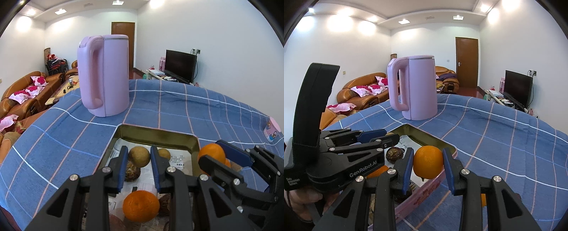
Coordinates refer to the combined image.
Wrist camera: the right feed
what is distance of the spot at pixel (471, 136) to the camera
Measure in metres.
Approx. 0.281 m.

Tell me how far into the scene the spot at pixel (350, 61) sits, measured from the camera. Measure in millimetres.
Approx. 1968 mm.

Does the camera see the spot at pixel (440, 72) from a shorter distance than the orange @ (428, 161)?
No.

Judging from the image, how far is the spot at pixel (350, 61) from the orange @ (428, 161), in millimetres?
Approx. 3186 mm.

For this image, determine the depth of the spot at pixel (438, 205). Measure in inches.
Approx. 5.3 in.

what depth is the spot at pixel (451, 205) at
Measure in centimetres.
Approx. 13.2 cm.

